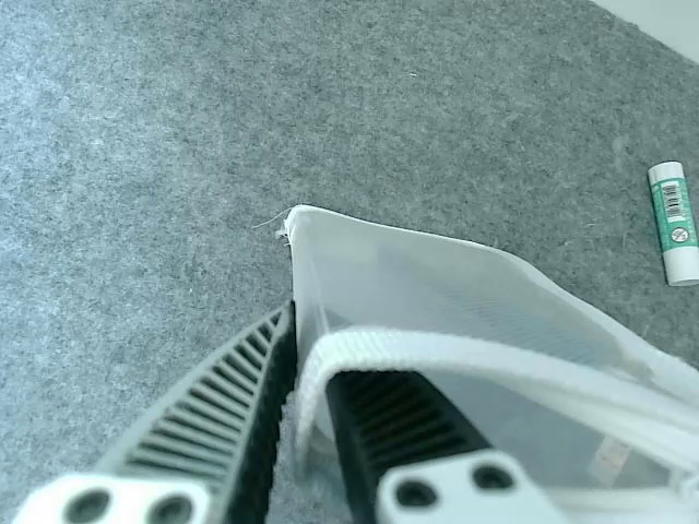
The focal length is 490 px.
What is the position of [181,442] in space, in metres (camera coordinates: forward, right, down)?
(0.086, -0.029, 0.031)

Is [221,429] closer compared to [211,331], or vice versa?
[221,429]

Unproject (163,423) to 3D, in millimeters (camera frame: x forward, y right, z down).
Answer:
(89, -33, 28)

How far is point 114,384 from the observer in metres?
0.271

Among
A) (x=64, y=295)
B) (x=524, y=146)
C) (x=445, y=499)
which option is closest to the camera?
(x=445, y=499)

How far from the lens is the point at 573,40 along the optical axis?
0.411 m

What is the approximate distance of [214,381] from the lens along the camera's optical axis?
0.331 feet

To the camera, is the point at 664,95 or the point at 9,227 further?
the point at 664,95

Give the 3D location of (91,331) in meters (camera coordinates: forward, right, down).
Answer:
(0.278, -0.145, 0.038)

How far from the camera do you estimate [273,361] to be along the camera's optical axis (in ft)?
0.362

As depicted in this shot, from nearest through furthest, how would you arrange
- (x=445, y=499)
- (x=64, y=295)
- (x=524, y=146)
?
(x=445, y=499), (x=64, y=295), (x=524, y=146)

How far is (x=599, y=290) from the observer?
13.57 inches

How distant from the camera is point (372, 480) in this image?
8.0 cm

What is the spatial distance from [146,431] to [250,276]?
0.218 metres

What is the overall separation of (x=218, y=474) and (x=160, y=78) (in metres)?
0.317

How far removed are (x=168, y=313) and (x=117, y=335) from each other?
29mm

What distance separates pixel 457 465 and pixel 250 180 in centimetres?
27.2

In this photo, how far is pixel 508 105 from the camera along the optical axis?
377 mm

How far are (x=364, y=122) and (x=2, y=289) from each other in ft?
0.804

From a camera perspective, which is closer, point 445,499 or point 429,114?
point 445,499

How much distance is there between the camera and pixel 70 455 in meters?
0.256

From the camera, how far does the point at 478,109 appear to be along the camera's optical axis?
0.370 m
